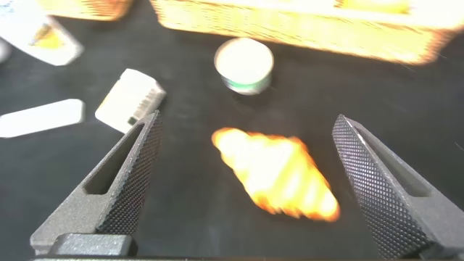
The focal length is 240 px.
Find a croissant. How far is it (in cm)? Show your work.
Pixel: (275, 174)
Edges: (249, 195), (308, 152)
Size in pixels = √((308 - 249)² + (195 - 152)²) = 73 px
Actual size ≈ 8.2 cm
Distance from the camera = focal length · actual size / size in pixels = 240 · 8.2 / 73 = 27.0 cm
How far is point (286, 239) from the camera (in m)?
0.26
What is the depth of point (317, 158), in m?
0.28
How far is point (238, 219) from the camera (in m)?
0.28
